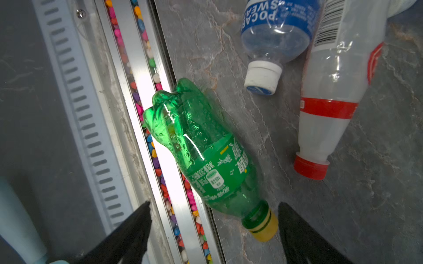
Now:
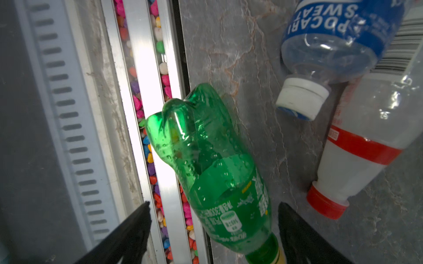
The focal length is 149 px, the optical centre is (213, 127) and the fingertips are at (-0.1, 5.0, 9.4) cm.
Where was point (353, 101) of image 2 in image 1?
[309, 72]
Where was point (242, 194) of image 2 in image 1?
[220, 155]
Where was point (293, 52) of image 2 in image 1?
[248, 42]
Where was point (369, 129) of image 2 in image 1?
[327, 92]
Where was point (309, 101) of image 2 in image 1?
[266, 76]
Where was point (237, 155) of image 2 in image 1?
[214, 126]
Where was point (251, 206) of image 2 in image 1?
[230, 165]
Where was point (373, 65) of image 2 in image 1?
[309, 39]
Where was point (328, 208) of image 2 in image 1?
[314, 170]
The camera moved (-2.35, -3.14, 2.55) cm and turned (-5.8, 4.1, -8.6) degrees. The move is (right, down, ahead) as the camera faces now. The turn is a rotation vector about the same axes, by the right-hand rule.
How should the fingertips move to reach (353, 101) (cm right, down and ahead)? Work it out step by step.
Match in image 1: (309, 72)
Lens distortion: small
With the camera's turn undone = (309, 72) rotated by (5.8, -4.1, 8.6) degrees = (306, 72)
Shift in x = 306 - 353 = -47 px
Pixels from centre = 306 - 213 = 93 px
Depth = (focal length * move right - pixels from centre * move ahead) / shift = (149 * (-2.35) - 93 * 2.55) / (-47) = (-350.15 - 237.15) / (-47) = -587.3 / (-47) = 12.5 cm
Right of the camera = (x - centre x) * depth / focal length = (353 - 213) * 12.5 / 149 = 11.7 cm
Down from the camera = (y - centre y) * depth / focal length = (101 - 127) * 12.5 / 149 = -2.2 cm
From the fingertips = (right, down, depth) - fingertips = (11.7, -2.2, 12.5) - (-0.1, 5.0, 9.4) = (11.8, -7.2, 3.1) cm
Would closing now pinch that exact spot? no
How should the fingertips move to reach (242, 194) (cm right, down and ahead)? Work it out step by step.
Match in image 1: (220, 155)
Lens distortion: small
With the camera's turn undone = (220, 155) rotated by (5.8, -4.1, 8.6) degrees = (206, 140)
Shift in y = 140 - 194 = -54 px
Pixels from centre = 140 - 127 = 13 px
Depth = (focal length * move down - pixels from centre * move ahead) / shift = (149 * (-3.14) - 13 * 2.55) / (-54) = (-467.86 - 33.15) / (-54) = -501.01 / (-54) = 9.3 cm
Right of the camera ≈ 1.8 cm
Down from the camera ≈ 3.9 cm
From the fingertips = (right, down, depth) - fingertips = (1.8, 3.9, 9.3) - (-0.1, 5.0, 9.4) = (1.9, -1.1, -0.1) cm
Would closing now pinch that exact spot? maybe
